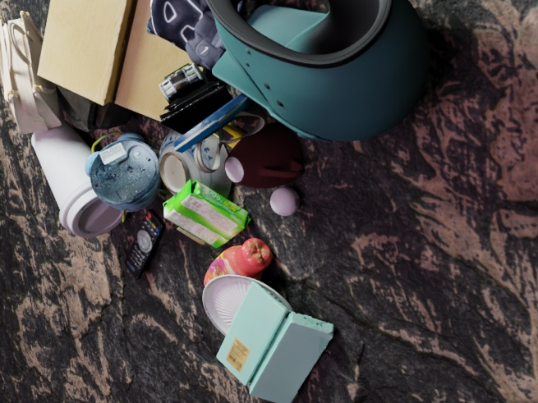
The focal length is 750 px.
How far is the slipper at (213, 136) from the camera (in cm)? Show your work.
Opposite edges: (177, 152), (244, 93)
Physical size across the view ≈ 11.2 cm
Apparent size = √((244 - 177)² + (152 - 93)²) = 89 px
Distance from the camera = focal length · physical size / apparent size = 750 · 11.2 / 89 = 94.4 cm
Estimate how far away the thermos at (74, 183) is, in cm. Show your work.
Opposite edges: (47, 130), (101, 234)
Physical size across the view ≈ 21.5 cm
Apparent size = √((101 - 47)² + (234 - 130)²) = 117 px
Distance from the camera = focal length · physical size / apparent size = 750 · 21.5 / 117 = 137.8 cm
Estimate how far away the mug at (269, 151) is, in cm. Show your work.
Opposite edges: (225, 160), (304, 160)
Physical size across the view ≈ 10.7 cm
Apparent size = 304 - 225 = 79 px
Distance from the camera = focal length · physical size / apparent size = 750 · 10.7 / 79 = 101.6 cm
